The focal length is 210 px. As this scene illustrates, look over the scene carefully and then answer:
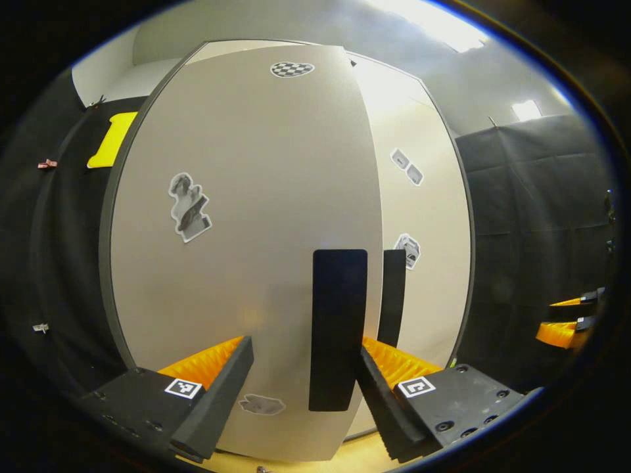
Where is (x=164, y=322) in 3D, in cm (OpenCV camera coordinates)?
(-12.4, 8.2, 12.8)

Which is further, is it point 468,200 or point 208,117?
point 468,200

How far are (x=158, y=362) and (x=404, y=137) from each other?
0.453 meters

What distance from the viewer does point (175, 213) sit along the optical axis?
14.1 cm

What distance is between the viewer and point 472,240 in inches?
12.05

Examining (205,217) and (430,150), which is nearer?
(205,217)

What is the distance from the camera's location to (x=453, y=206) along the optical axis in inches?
11.74

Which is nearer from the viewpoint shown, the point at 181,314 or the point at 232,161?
the point at 181,314

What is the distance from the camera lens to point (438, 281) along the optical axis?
0.267m

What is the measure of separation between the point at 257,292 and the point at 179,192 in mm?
114

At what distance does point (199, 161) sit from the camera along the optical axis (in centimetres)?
15.0

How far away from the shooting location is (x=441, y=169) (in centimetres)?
30.0

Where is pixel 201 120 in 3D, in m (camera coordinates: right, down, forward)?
(-0.109, -0.131, 0.154)

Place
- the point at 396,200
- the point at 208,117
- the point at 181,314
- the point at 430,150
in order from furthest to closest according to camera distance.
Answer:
the point at 430,150, the point at 396,200, the point at 208,117, the point at 181,314

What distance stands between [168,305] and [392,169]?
30.5cm

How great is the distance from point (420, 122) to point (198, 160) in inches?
14.97

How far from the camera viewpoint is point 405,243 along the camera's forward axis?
0.813ft

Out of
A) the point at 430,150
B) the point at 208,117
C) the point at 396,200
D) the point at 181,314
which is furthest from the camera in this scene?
the point at 430,150

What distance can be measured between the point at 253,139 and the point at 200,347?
0.208 metres

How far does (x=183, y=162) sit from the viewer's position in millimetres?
147

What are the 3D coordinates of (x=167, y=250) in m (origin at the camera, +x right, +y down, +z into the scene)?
(-0.117, 0.012, 0.137)

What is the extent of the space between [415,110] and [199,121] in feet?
1.261

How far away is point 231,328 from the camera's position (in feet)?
0.455
